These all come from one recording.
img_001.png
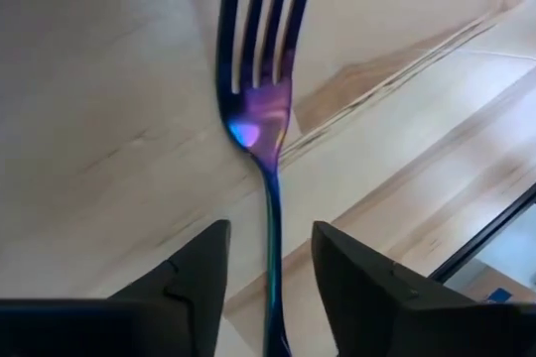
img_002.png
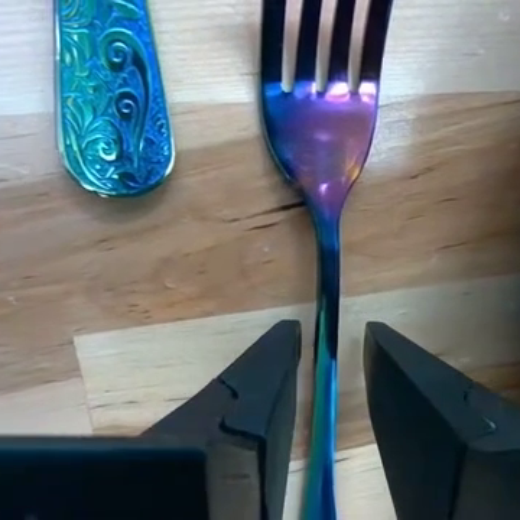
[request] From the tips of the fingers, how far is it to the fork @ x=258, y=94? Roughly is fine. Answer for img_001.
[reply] Around 5 centimeters.
